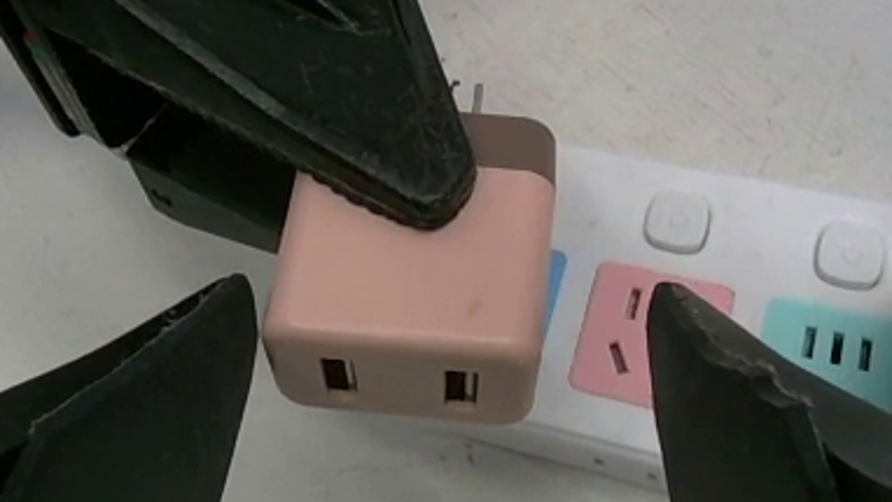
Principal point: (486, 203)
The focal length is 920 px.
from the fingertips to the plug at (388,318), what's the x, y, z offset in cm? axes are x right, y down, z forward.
(-0.8, 0.0, -2.0)

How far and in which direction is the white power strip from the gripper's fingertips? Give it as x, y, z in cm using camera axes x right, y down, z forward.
(7.2, -0.9, 7.9)

